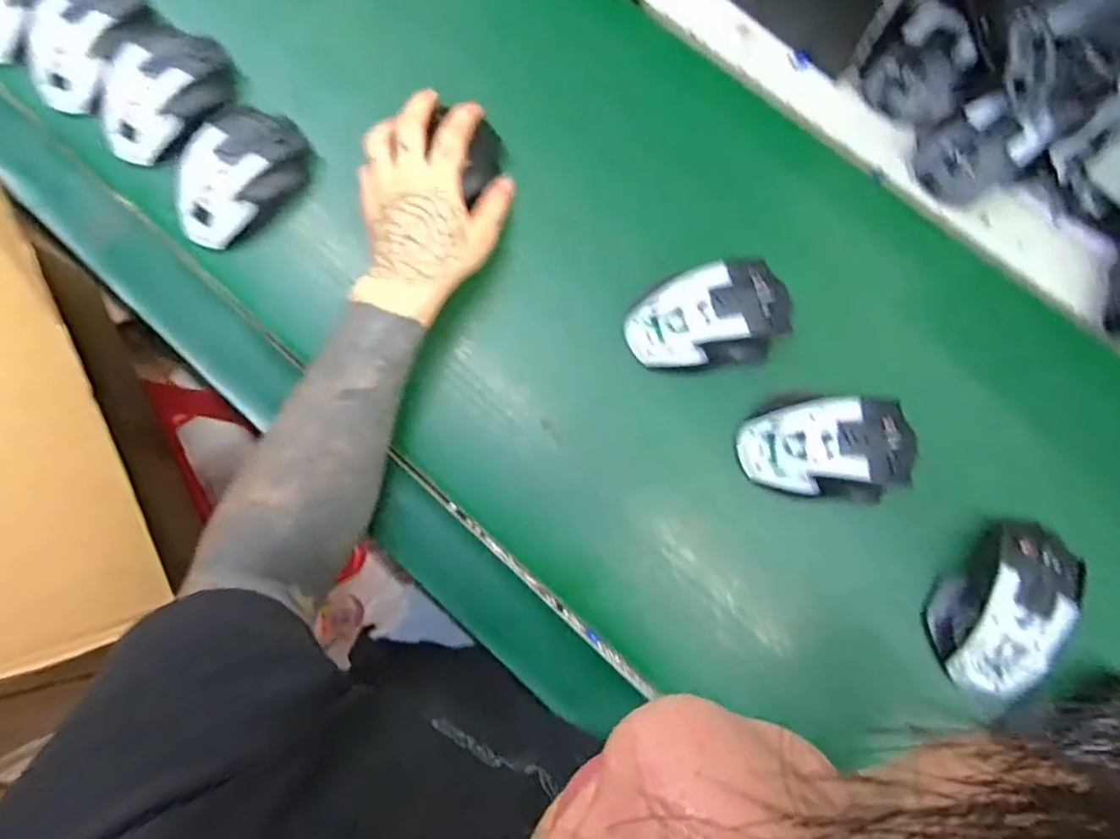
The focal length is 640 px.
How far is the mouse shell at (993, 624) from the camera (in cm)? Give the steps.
Edge pixels: (1067, 546), (948, 678)
Physical size ≈ 11.5 cm
Size in the image = sqrt((1067 - 948)^2 + (678 - 546)^2) = 178 px
Distance from the camera = focal length * physical size / size in the image = 640 * 11.5 / 178 = 41.3 cm
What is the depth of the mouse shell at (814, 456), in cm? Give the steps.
Edge pixels: (734, 449), (917, 449)
Physical size ≈ 12.4 cm
Size in the image = 917 - 734 = 183 px
Distance from the camera = focal length * physical size / size in the image = 640 * 12.4 / 183 = 43.4 cm
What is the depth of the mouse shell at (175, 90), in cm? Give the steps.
Edge pixels: (101, 98), (234, 98)
Physical size ≈ 10.4 cm
Size in the image = 234 - 101 = 133 px
Distance from the camera = focal length * physical size / size in the image = 640 * 10.4 / 133 = 50.0 cm
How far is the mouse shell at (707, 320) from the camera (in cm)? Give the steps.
Edge pixels: (622, 326), (792, 304)
Physical size ≈ 12.2 cm
Size in the image = sqrt((792 - 622)^2 + (326 - 304)^2) = 171 px
Distance from the camera = focal length * physical size / size in the image = 640 * 12.2 / 171 = 45.7 cm
